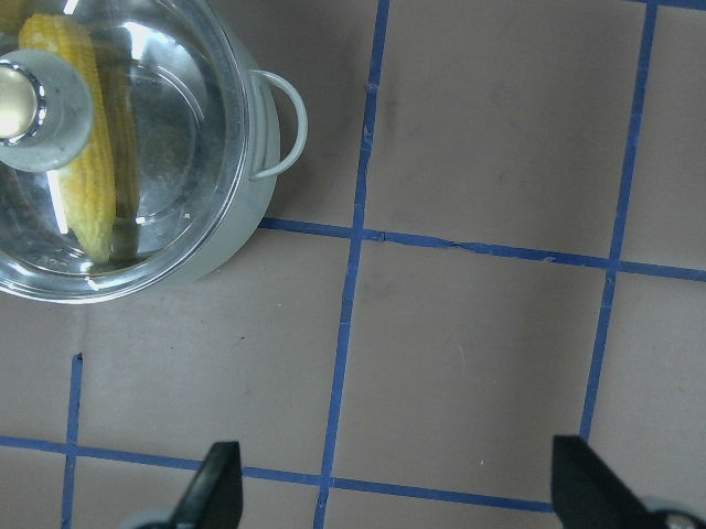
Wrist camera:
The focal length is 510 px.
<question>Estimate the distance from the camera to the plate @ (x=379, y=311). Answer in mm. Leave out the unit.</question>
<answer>Plate not visible.</answer>
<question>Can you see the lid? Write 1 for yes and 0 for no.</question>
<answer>1</answer>
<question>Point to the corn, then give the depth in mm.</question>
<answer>(x=89, y=166), 383 mm</answer>
